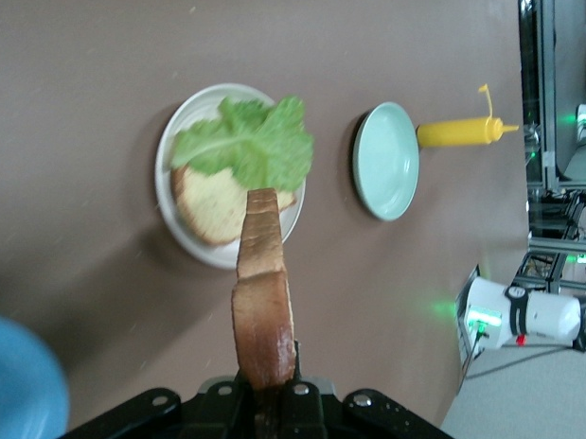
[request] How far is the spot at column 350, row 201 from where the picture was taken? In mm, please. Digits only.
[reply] 611
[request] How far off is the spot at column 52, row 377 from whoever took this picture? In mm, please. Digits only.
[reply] 292
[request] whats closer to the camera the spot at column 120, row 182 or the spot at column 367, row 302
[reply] spot at column 120, row 182
